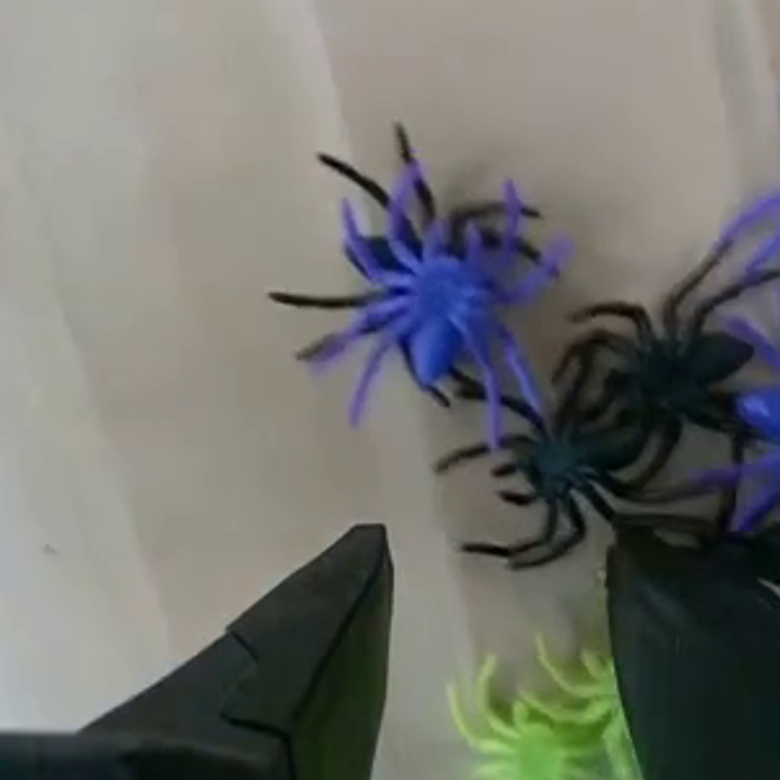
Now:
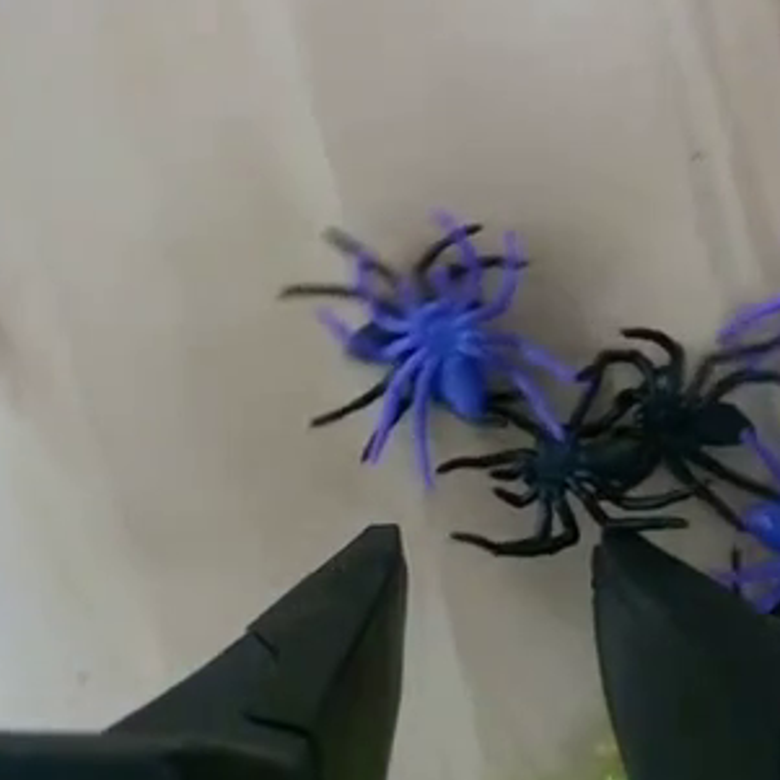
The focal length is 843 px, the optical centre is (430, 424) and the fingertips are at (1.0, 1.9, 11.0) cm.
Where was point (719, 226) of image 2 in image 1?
[743, 76]
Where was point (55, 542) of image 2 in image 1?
[20, 409]
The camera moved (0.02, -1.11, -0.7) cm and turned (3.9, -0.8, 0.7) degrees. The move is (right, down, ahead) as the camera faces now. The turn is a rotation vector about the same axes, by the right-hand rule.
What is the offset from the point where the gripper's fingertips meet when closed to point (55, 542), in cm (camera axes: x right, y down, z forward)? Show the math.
Same point in image 1: (20, 409)
Lens distortion: small
Without the rotation = (20, 409) rotated by (-3.9, 0.8, -0.7) degrees = (34, 471)
Parallax in y = 471 - 542 = -71 px
Pixels from centre = 471 - 424 = 47 px
Depth = (focal length * move down - pixels from centre * move ahead) / parallax = (843 * (-1.11) - 47 * (-0.7)) / (-71) = (-935.73 - (-32.9)) / (-71) = -902.83 / (-71) = 12.7 cm
Right of the camera = (x - centre x) * depth / focal length = (55 - 430) * 12.7 / 843 = -5.6 cm
Down from the camera = (y - centre y) * depth / focal length = (542 - 424) * 12.7 / 843 = 1.8 cm
From the fingertips = (right, down, depth) - fingertips = (-5.6, 1.8, 12.7) - (1.0, 1.9, 11.0) = (-6.6, -0.1, 1.7) cm
Between the fingers? no
